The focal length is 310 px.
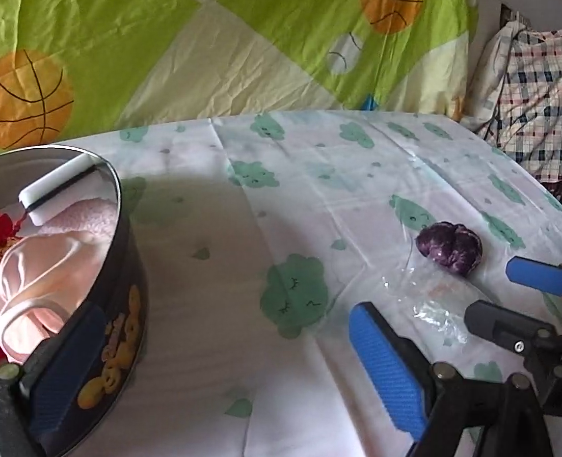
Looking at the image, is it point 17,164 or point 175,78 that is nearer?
point 17,164

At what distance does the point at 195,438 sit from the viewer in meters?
0.13

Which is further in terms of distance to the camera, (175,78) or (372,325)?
(175,78)

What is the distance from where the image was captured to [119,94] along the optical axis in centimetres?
33.4

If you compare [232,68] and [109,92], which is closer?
[109,92]

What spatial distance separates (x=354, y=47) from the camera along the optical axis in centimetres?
41.3

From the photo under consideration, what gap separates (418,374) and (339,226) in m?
0.19

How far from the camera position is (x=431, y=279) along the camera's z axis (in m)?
0.21

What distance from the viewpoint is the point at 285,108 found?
17.68 inches

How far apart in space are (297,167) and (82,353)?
0.28m

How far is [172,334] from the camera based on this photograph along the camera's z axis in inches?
6.73

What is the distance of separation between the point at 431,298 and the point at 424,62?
1.532 feet

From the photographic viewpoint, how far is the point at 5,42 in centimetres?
19.8

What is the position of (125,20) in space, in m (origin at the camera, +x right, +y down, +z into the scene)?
(-0.166, -0.239, 0.263)

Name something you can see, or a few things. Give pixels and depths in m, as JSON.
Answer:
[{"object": "round dark tin", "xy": [128, 258], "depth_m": 0.150}]

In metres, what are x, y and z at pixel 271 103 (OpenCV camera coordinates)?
(-0.009, -0.185, 0.438)

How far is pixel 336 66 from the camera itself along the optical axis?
1.400 ft

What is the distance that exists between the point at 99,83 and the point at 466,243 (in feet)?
1.39
